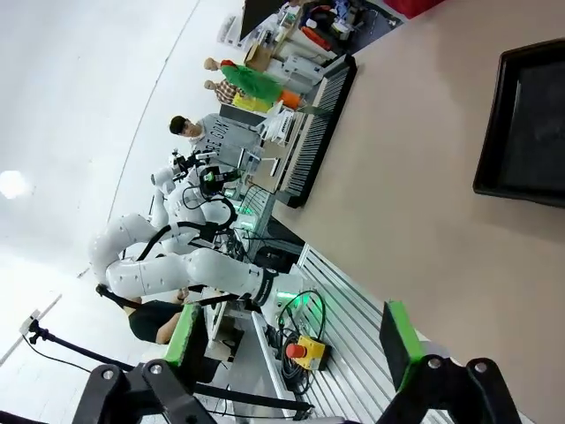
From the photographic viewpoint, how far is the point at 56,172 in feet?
14.537

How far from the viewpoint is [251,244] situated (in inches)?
82.67

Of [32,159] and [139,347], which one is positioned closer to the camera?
[139,347]

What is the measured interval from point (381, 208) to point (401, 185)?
0.056m

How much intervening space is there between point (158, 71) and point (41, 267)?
11.745 feet

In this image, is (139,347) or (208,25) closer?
(139,347)

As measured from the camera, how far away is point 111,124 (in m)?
4.540

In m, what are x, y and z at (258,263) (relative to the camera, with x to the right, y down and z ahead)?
(-0.181, 0.321, 2.247)

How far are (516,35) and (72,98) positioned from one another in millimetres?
5779

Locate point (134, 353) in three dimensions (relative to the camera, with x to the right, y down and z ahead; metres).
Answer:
(-1.713, 1.554, 3.152)

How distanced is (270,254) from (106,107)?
4.075 metres

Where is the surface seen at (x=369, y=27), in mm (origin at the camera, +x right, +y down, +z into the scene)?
(1160, -2577, 3655)

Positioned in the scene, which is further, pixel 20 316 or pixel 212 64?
pixel 212 64

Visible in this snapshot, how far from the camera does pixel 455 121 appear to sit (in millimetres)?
398

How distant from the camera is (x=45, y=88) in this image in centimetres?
402.8

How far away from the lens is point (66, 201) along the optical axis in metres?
4.598

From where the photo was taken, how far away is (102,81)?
431.9 cm

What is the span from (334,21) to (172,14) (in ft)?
8.881

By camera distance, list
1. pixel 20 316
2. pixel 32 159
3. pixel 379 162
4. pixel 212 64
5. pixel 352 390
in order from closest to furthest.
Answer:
pixel 379 162, pixel 352 390, pixel 20 316, pixel 212 64, pixel 32 159

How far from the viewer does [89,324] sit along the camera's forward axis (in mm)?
3194

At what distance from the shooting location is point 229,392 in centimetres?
61.2

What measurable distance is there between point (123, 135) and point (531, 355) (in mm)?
5481

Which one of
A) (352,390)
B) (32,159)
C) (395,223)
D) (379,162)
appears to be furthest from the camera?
(32,159)
